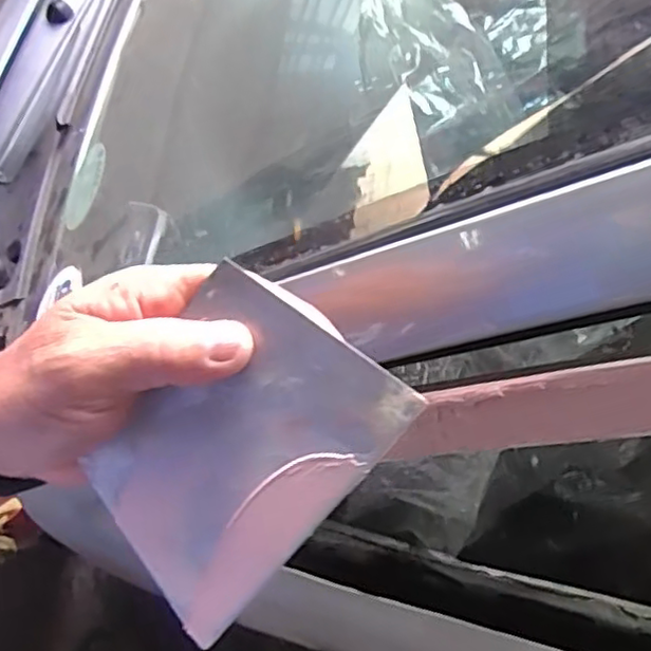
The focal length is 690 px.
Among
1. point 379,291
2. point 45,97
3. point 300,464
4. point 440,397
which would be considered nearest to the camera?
point 300,464

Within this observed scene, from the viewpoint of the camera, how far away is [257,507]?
24.5 cm

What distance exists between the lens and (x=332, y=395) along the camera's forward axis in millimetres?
236

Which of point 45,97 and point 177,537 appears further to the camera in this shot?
point 45,97

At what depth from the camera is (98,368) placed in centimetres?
22.9

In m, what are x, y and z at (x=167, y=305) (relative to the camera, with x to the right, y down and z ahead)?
(-0.058, -0.007, 0.249)

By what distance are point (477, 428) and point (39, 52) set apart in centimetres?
67.1

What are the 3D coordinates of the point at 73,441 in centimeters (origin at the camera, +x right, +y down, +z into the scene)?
(-8.7, 4.0, 24.0)

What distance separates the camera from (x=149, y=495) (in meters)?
0.260

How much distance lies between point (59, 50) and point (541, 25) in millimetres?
494

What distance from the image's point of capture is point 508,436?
30.0 centimetres

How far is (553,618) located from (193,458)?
0.425 m

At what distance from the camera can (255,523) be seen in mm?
246

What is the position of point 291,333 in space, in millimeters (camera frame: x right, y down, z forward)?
(-12, 3, 241)

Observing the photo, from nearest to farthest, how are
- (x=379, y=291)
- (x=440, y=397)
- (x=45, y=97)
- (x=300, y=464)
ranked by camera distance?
(x=300, y=464)
(x=440, y=397)
(x=379, y=291)
(x=45, y=97)

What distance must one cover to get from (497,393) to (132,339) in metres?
0.145

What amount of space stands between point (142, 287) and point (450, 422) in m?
0.144

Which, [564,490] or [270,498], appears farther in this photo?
[564,490]

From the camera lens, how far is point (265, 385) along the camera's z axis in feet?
0.800

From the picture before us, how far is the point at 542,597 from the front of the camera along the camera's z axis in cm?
57.3

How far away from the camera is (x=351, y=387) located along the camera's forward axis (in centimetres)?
23.4

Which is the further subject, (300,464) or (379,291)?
(379,291)

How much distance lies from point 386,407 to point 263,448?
0.047 m
